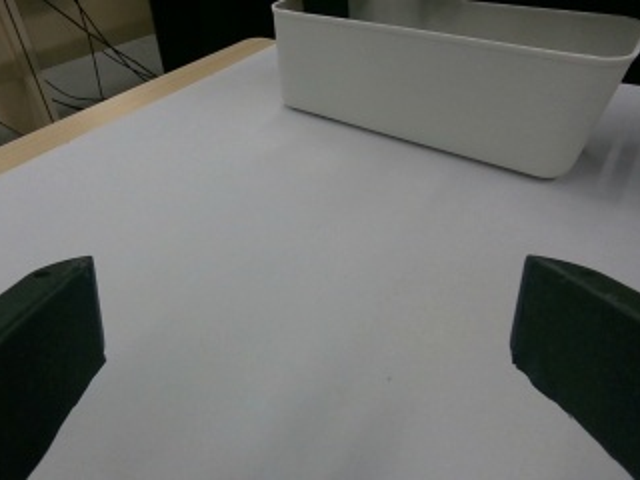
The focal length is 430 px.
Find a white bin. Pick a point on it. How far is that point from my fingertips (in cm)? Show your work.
Where the fingertips would meet: pixel (311, 264), depth ≈ 11.2 cm
White bin: pixel (449, 99), depth ≈ 33.8 cm
Forward = object depth − fingertip depth = 33.8 − 11.2 = 22.6 cm
Right of the fingertips ≈ 13.0 cm
Down from the fingertips ≈ -11.7 cm
Distance = √(forward² + right² + down²) = √(22.6² + 13.0² + (-11.7)²) = 28.6 cm
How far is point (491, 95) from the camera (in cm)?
31.8
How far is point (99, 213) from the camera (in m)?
0.33
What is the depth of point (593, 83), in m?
0.28
